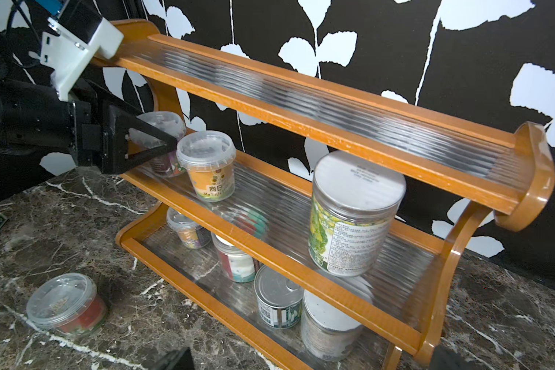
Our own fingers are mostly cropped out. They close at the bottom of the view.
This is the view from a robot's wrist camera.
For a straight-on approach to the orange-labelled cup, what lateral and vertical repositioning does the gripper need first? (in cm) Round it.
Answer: left 12cm, up 1cm
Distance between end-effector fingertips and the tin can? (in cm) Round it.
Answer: 25cm
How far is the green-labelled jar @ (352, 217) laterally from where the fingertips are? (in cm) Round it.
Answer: right 4cm
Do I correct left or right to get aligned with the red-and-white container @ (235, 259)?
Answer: left
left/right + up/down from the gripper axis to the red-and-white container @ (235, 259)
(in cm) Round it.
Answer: left 11cm, down 13cm
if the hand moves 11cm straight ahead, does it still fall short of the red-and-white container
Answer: yes
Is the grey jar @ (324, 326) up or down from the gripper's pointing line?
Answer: down
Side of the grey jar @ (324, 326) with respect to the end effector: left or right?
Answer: right
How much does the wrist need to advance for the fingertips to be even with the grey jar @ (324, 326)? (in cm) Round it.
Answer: 13cm
